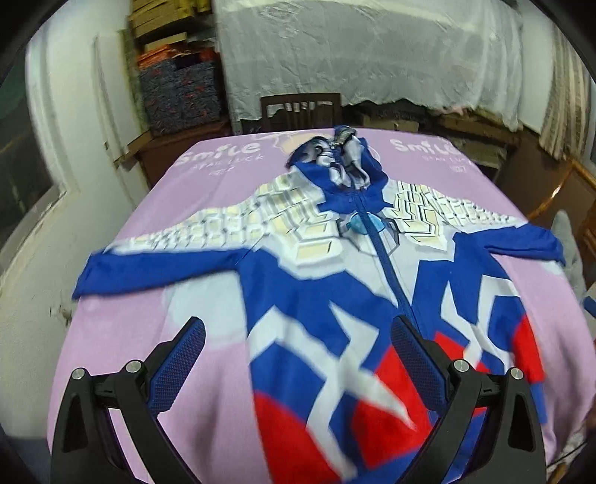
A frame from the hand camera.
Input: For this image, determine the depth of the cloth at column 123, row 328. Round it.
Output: It's 0.25 metres away.
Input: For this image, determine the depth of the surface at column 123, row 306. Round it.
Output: It's 0.27 metres away.
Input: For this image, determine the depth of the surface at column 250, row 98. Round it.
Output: It's 0.90 metres away.
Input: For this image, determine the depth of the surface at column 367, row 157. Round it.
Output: It's 0.38 metres away.
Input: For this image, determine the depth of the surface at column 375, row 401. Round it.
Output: It's 0.15 metres away.
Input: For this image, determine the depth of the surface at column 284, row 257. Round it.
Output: It's 0.31 metres away.
